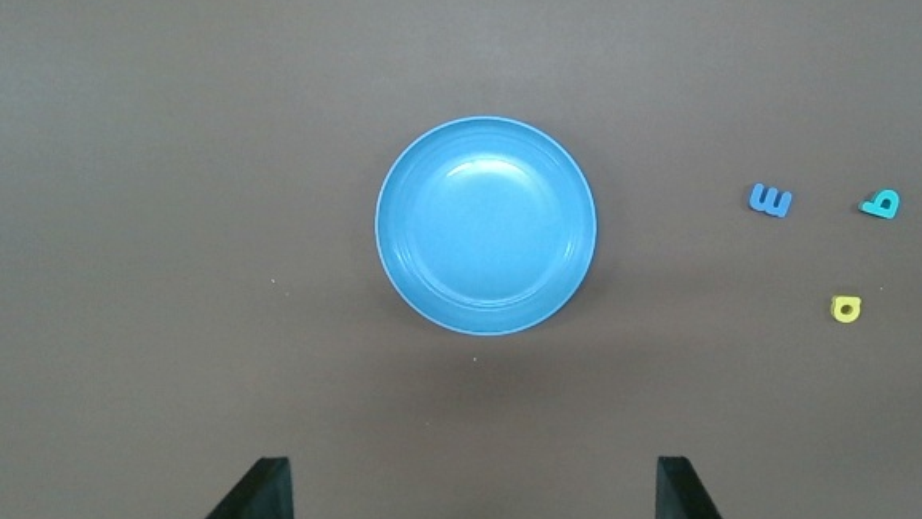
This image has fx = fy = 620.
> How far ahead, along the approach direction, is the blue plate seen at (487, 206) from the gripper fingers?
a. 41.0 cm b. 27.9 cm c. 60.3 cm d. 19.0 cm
a. 41.0 cm
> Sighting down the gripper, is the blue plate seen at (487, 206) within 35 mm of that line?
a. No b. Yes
a. No
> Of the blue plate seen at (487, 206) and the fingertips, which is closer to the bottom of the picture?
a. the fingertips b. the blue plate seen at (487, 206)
a. the fingertips
